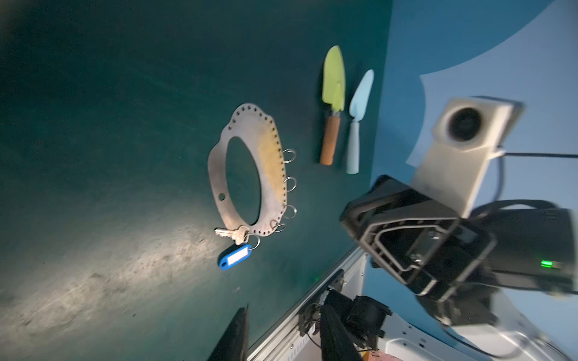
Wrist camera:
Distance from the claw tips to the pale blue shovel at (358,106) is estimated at forty-five centimetres.
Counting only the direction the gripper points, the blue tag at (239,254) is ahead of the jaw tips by fifteen centimetres.
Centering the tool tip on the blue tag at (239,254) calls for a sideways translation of six centimetres left.
